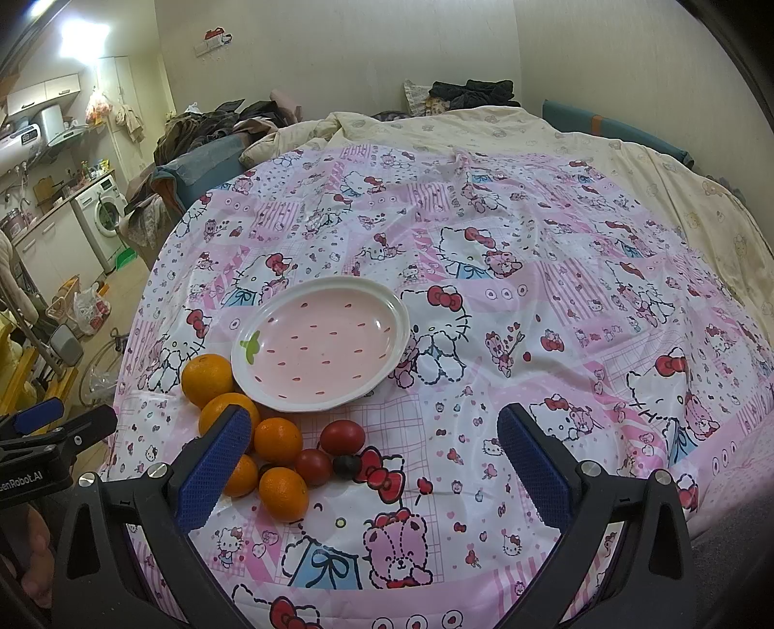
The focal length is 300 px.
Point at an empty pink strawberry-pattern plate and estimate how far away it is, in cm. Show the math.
Position in the image: (321, 343)
Endpoints: (232, 373), (408, 315)
Apparent size = √((408 - 232)² + (373 - 315)²) = 185 px
Physical size ≈ 19.7 cm
Depth = focal length × physical size / apparent size = 300 × 19.7 / 185 = 31.9 cm
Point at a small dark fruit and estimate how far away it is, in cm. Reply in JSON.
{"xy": [346, 465], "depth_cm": 21.7}
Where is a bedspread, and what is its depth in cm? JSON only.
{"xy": [531, 271], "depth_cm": 34.4}
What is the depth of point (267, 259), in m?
0.452
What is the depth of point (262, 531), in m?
0.182
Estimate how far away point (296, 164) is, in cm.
71.1
